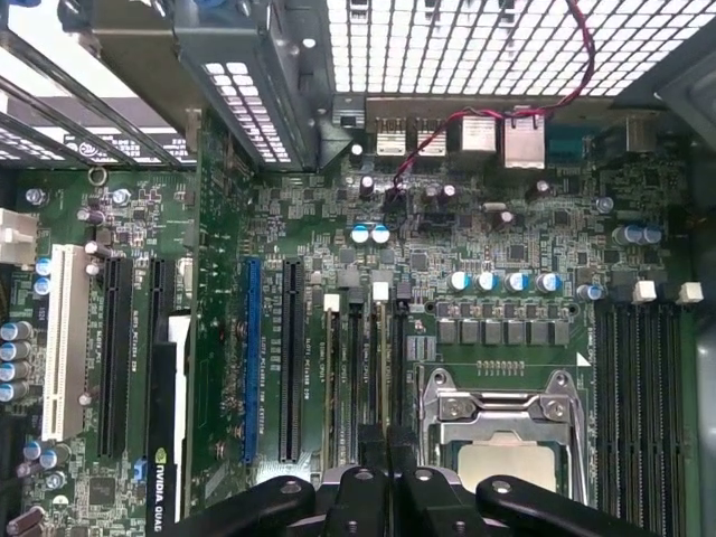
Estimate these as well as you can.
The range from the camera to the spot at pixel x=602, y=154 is 20 cm.
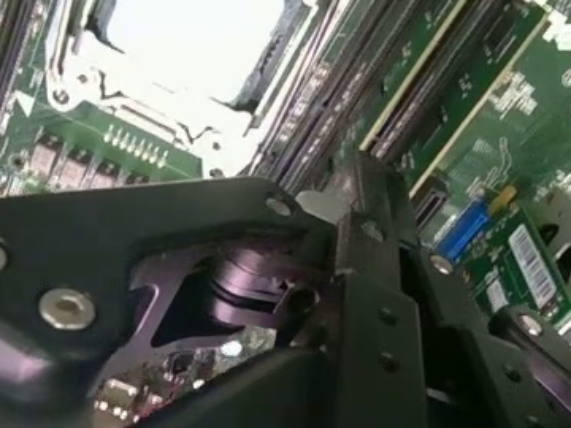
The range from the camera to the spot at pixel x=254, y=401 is 8 cm.
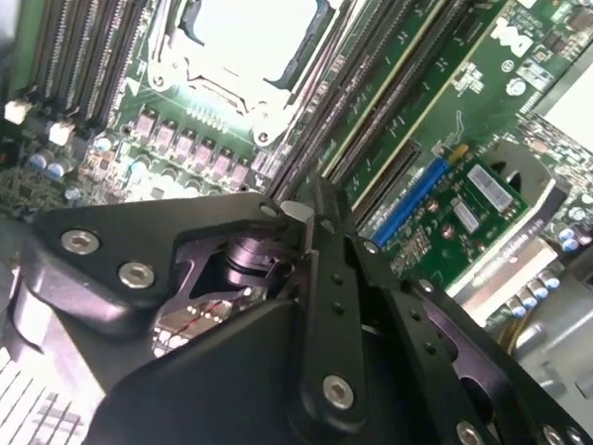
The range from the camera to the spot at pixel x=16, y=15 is 17 cm.
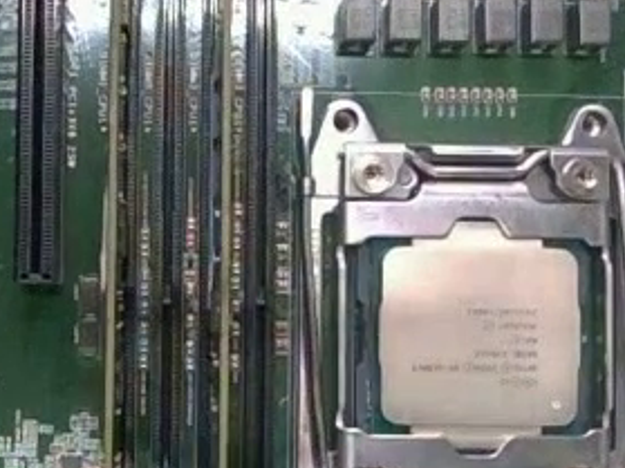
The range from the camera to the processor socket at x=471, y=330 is 20 cm.
